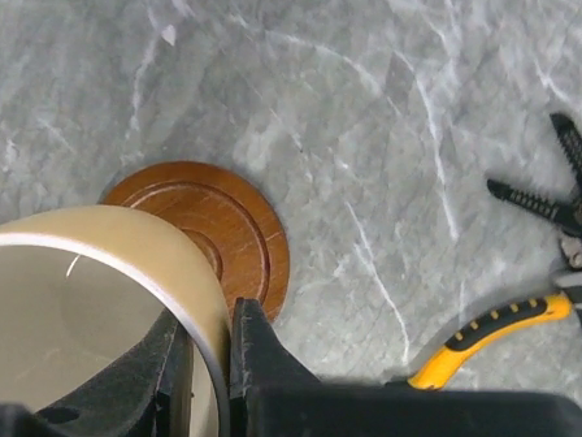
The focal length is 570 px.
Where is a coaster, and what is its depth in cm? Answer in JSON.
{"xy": [191, 193], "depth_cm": 28.9}
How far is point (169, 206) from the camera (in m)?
0.291
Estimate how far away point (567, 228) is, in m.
0.269
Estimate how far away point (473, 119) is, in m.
0.275
